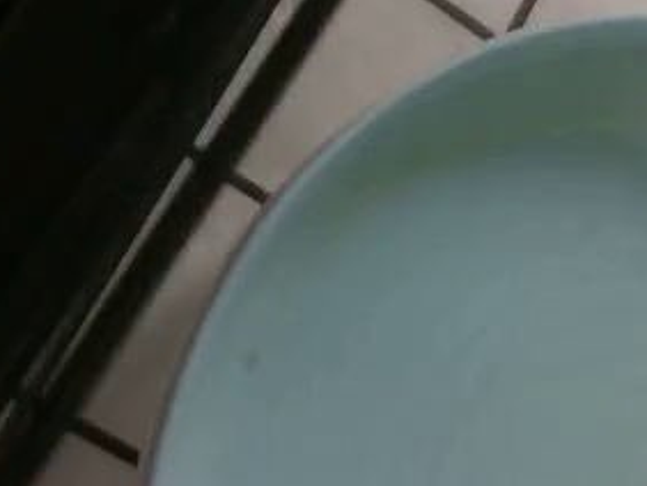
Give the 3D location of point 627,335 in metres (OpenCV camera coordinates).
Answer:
(0.055, 0.017, 0.250)

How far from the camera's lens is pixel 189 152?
0.245 metres

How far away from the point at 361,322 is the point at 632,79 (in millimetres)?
63

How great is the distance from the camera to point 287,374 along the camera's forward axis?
227 millimetres

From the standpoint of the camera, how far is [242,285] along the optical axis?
21.7 cm

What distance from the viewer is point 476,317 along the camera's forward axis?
241 mm

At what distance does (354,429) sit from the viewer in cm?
23.1

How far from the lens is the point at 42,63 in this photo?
22.9 cm

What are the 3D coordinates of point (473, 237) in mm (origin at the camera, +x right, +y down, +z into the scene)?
(26, -1, 241)

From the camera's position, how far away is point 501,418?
0.790ft

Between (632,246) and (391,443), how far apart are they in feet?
0.191

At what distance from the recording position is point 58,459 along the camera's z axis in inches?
9.18

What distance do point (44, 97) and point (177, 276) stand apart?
37 mm

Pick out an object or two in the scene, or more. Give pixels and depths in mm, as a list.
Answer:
- light blue plate [531, 452]: 242 mm

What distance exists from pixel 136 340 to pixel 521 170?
0.238 ft
